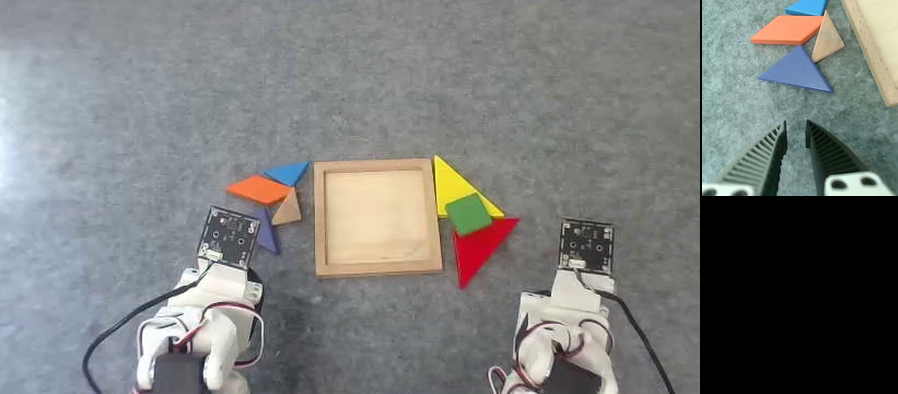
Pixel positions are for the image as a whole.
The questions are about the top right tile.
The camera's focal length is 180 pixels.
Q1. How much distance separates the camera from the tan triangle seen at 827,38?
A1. 15.8 cm

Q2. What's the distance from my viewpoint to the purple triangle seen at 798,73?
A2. 15.4 cm

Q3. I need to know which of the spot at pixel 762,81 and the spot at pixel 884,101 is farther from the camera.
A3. the spot at pixel 762,81

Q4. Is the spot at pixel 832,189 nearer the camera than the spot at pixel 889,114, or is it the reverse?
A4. the spot at pixel 832,189

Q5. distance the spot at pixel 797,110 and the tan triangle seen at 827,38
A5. 6.7 cm

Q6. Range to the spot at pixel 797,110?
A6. 15.7 cm

